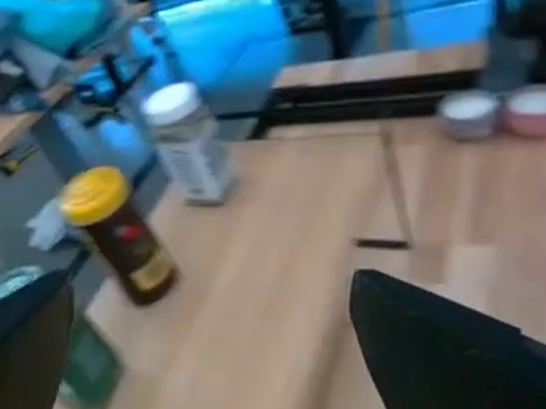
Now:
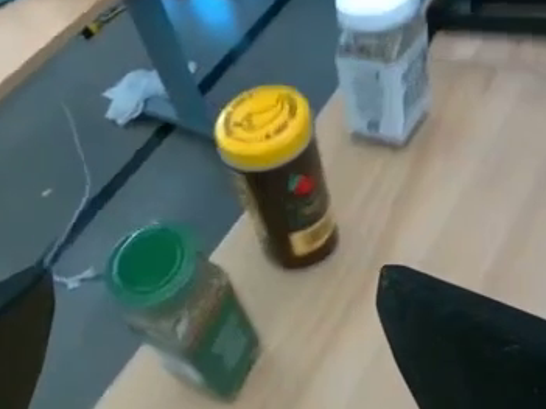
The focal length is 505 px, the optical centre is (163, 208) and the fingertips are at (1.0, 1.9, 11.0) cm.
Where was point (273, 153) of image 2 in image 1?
[99, 208]
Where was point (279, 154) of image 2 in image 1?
[103, 209]
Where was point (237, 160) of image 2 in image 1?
[77, 219]
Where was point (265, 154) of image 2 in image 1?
[93, 210]
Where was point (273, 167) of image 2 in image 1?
[101, 219]
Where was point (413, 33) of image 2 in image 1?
[202, 120]
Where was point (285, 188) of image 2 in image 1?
[113, 235]
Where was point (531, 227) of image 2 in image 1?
[302, 244]
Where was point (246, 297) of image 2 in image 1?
[107, 333]
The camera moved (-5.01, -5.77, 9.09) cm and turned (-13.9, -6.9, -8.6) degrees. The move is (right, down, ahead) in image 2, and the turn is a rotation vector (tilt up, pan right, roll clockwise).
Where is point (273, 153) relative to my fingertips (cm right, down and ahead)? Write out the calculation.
In image 1: (99, 208)
Lens distortion: small
With the camera's turn undone = (99, 208) rotated by (13.9, 6.9, 8.6) degrees = (169, 79)
Shift in x = 169 − 273 = -104 px
Pixels from centre = 169 − 163 = 6 px
Depth = (focal length × move right − pixels from centre × move ahead) ÷ shift = (505 × (-5.01) − 6 × 9.09) ÷ (-104) = (-2530.05 − 54.54) ÷ (-104) = -2584.59 ÷ (-104) = 24.9 cm
Right of the camera = (x − centre x) × depth ÷ focal length = (273 − 163) × 24.9 ÷ 505 = 5.4 cm
Down from the camera = (y − centre y) × depth ÷ focal length = (153 − 208) × 24.9 ÷ 505 = -2.7 cm
From the fingertips = (right, down, depth) − fingertips = (5.4, -2.7, 24.9) − (1.0, 1.9, 11.0) = (4.4, -4.6, 13.9) cm
Between the fingers? no
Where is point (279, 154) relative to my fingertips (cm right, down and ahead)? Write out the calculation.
In image 1: (103, 209)
Lens distortion: small
With the camera's turn undone = (103, 209) rotated by (13.9, 6.9, 8.6) degrees = (173, 80)
Shift in x = 173 − 279 = -106 px
Pixels from centre = 173 − 163 = 10 px
Depth = (focal length × move right − pixels from centre × move ahead) ÷ shift = (505 × (-5.01) − 10 × 9.09) ÷ (-106) = (-2530.05 − 90.9) ÷ (-106) = -2620.95 ÷ (-106) = 24.7 cm
Right of the camera = (x − centre x) × depth ÷ focal length = (279 − 163) × 24.7 ÷ 505 = 5.7 cm
Down from the camera = (y − centre y) × depth ÷ focal length = (154 − 208) × 24.7 ÷ 505 = -2.6 cm
From the fingertips = (right, down, depth) − fingertips = (5.7, -2.6, 24.7) − (1.0, 1.9, 11.0) = (4.7, -4.5, 13.7) cm
Between the fingers? no
